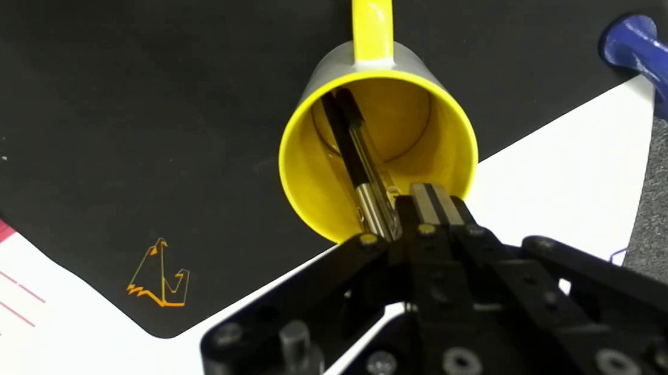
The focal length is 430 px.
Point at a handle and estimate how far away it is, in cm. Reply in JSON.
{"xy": [372, 13], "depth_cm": 16.4}
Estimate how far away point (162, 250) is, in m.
0.327
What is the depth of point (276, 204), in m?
0.306
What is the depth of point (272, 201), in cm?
30.6
